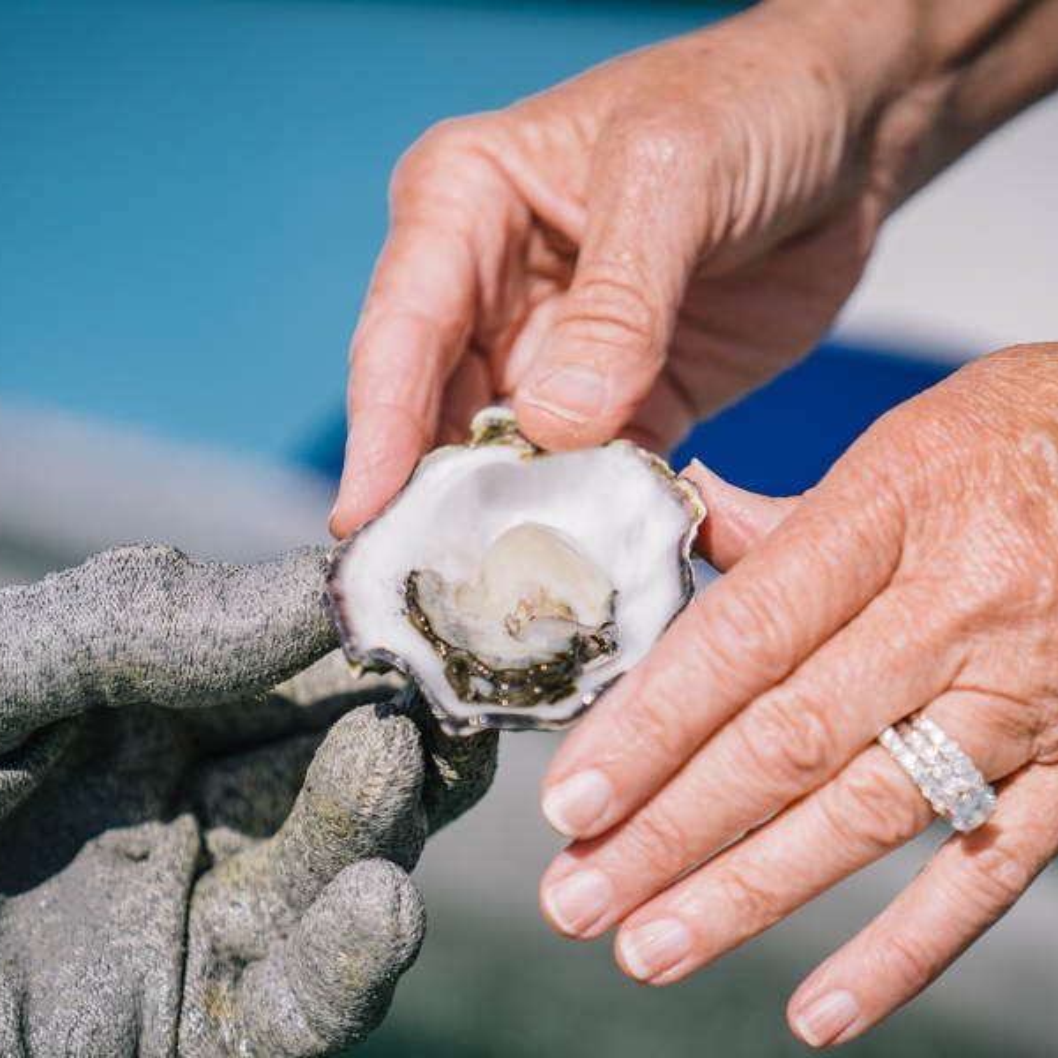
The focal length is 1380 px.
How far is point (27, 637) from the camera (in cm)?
20.9
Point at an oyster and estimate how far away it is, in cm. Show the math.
Pixel: (519, 573)
Edges: (342, 633), (702, 514)
Size in pixels = sqrt((702 - 342)^2 + (633 - 514)^2) = 379 px
Physical size: about 6.6 cm
Depth = focal length * physical size / size in pixels = 1380 * 6.6 / 379 = 24.0 cm
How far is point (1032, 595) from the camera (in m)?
0.21
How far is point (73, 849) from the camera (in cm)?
24.2
